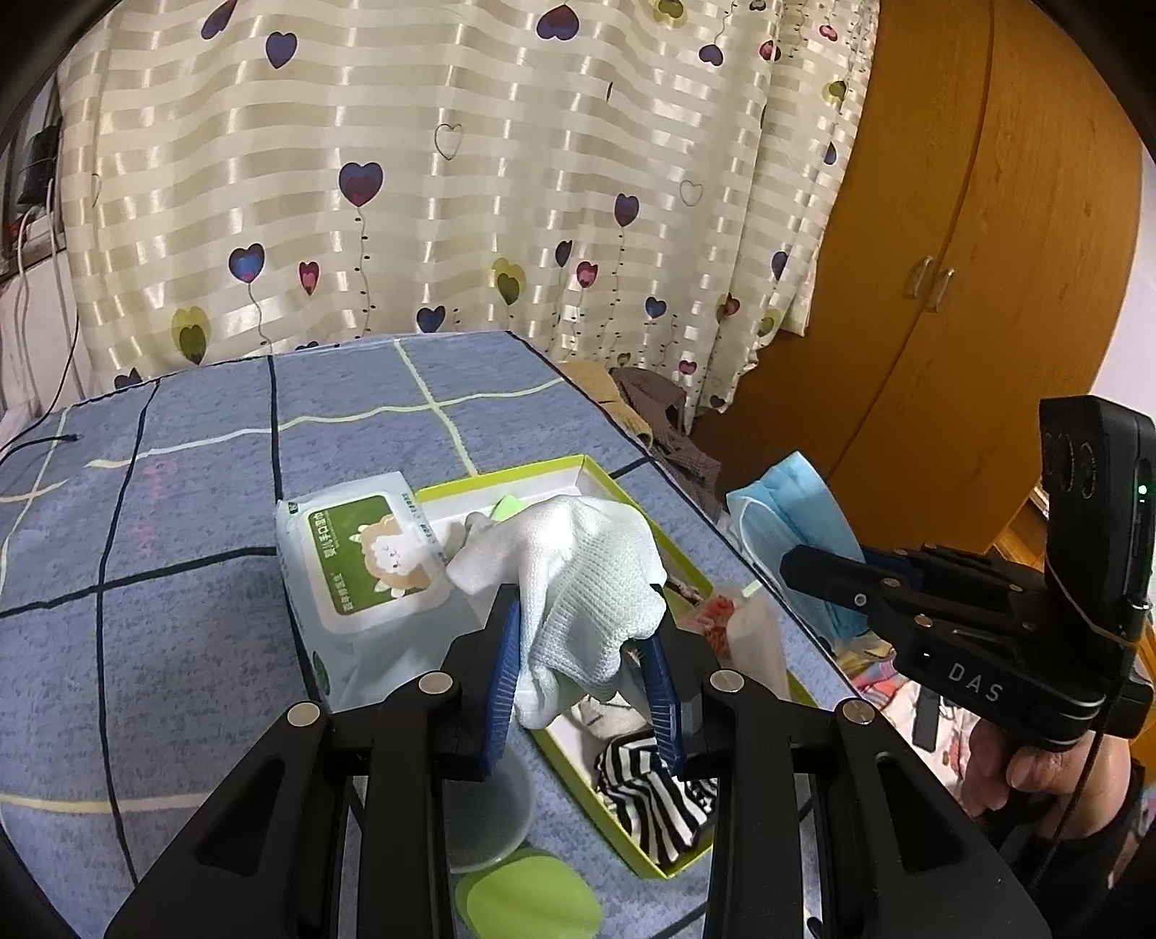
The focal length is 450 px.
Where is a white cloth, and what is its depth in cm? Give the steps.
Pixel: (584, 562)
Edges: (529, 507), (613, 697)
Apparent size = √((613 - 529)² + (697 - 507)²) = 208 px
Actual size ≈ 5.5 cm
Distance from the camera = focal length × actual size / apparent size = 450 × 5.5 / 208 = 11.9 cm
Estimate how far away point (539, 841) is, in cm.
17.3
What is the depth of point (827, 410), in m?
0.88
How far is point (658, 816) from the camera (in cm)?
17.0
